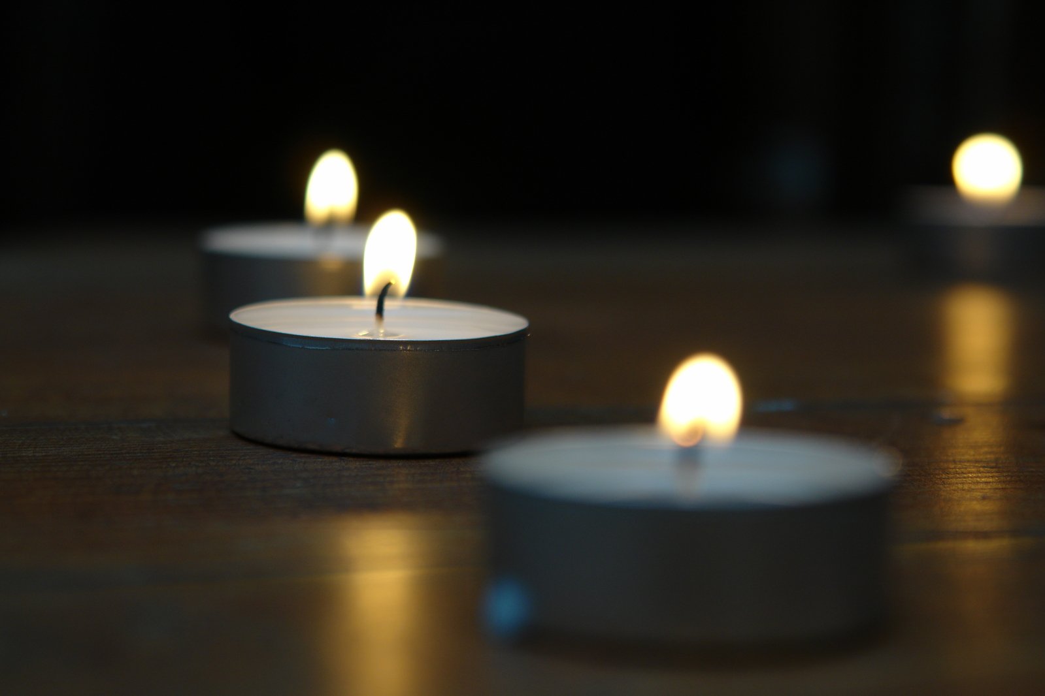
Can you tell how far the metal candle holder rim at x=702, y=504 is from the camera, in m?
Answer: 0.177 meters
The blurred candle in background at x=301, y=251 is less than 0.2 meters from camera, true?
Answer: No
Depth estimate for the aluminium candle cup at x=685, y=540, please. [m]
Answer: 0.174 meters
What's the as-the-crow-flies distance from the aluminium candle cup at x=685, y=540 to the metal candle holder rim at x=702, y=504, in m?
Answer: 0.004 meters
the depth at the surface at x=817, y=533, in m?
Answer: 0.176 meters
